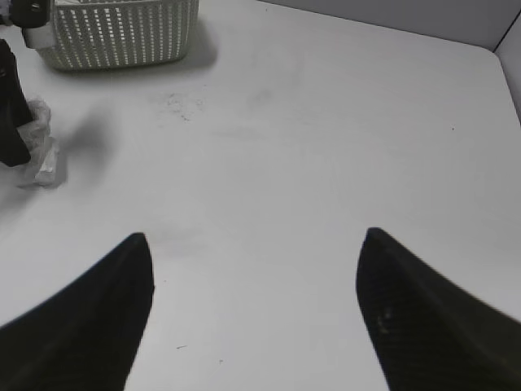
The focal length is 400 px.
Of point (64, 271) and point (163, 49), point (163, 49) is higher.
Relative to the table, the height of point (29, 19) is 6 inches.
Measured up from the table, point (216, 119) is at 0 inches.
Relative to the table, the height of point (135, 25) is 3 inches.
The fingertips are 8 inches off the table.
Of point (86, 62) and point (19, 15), point (86, 62) is lower.
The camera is 13 inches above the table.
